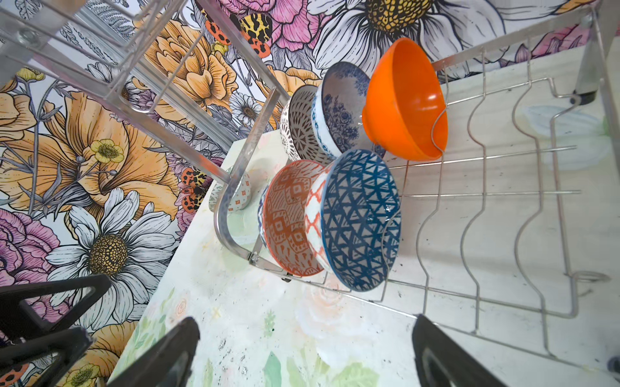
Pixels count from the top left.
To bring the tool in line with the plain orange bowl at (408, 102), nudge it right.
The range from the camera to the plain orange bowl at (408, 102) is 242mm.
